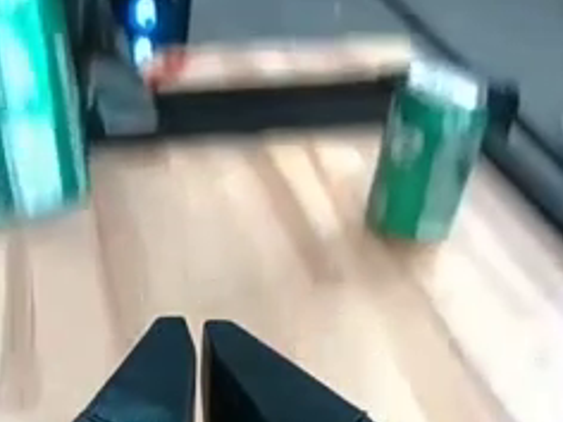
Euclidean the point at (437, 244)–the point at (75, 408) (mm) = 305
est. distance the point at (323, 8) to the point at (239, 13) (mm) = 331
depth at the point at (239, 13) (mm) = 2928
the point at (392, 34) camera range (mm) = 2926
the point at (297, 413) depth estimate (mm) = 76
distance from the point at (528, 387) to the point at (392, 34) (mm) = 2544
